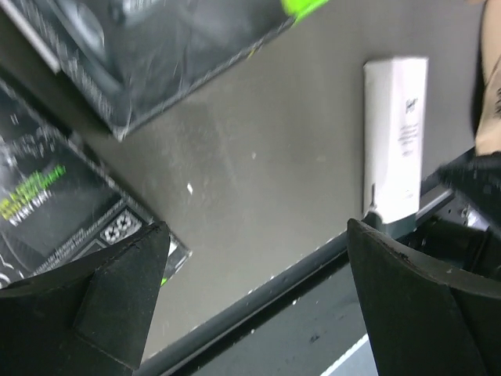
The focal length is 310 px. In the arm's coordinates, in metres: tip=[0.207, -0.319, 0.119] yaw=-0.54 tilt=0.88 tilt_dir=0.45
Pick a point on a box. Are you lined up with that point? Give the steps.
Box: pixel (135, 55)
Where the gripper would land if it went straight down: (183, 194)
Gap right in the image ≈ -0.041 m
Gap up in the image ≈ 0.086 m
Image right, in the arm's axes = (cos(yaw), sin(yaw)) = (cos(-0.54), sin(-0.54)) = (0.858, -0.514)
Image up, in the arm's axes = (-sin(yaw), cos(yaw)) = (0.514, 0.858)
Move = gap right × image right + gap up × image up = -0.041 × (0.858, -0.514) + 0.086 × (0.514, 0.858) = (0.009, 0.095) m
Goal = tip + move = (0.207, -0.319) + (0.009, 0.095) = (0.216, -0.224) m
Distance to move = √(0.009² + 0.095²) = 0.095 m
Lined up (within 0.02 m)? 0.095 ≥ 0.02, so no
